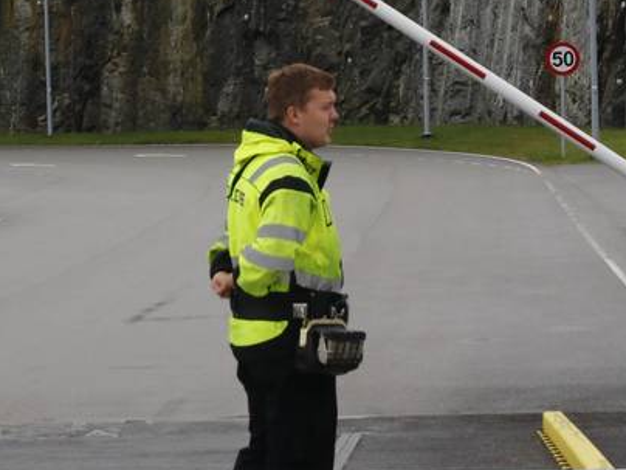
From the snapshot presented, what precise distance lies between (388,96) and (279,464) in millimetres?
66787

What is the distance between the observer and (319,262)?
7.48 metres

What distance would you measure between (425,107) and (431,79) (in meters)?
8.91

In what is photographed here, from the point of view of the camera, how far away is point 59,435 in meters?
12.6

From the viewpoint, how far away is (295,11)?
3045 inches

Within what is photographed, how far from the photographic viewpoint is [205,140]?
73.0 metres

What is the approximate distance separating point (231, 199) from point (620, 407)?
6142 millimetres

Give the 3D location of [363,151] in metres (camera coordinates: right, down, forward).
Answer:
(1.38, -2.30, 60.31)

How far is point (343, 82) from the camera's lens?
243ft

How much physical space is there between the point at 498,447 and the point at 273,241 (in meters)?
4.69

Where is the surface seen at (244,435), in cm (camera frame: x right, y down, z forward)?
(-39, 114, 1250)

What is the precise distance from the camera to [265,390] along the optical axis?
299 inches

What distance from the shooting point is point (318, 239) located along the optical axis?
7467 millimetres

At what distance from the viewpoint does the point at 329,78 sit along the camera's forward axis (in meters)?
7.64

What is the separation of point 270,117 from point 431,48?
2198 mm

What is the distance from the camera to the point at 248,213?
7.44 meters

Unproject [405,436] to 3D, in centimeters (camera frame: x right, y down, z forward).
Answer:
(51, 112, 1225)
